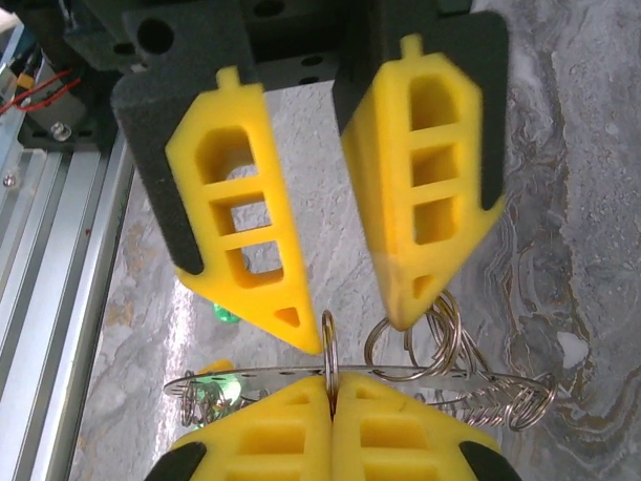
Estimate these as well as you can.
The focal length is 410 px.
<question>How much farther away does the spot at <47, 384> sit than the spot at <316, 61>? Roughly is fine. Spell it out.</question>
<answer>Thirteen centimetres.</answer>
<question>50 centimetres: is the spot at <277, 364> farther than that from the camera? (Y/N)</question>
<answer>N.</answer>
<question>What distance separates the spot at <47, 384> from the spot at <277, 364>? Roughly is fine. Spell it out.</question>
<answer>Fourteen centimetres.</answer>
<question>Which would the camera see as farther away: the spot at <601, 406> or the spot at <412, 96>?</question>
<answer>The spot at <601, 406>.</answer>
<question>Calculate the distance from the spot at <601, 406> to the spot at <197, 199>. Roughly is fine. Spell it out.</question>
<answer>Twenty-six centimetres.</answer>
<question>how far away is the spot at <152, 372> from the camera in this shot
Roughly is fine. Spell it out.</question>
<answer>Twenty-five centimetres.</answer>
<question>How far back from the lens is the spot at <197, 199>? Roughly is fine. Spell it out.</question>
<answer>Eight centimetres.</answer>
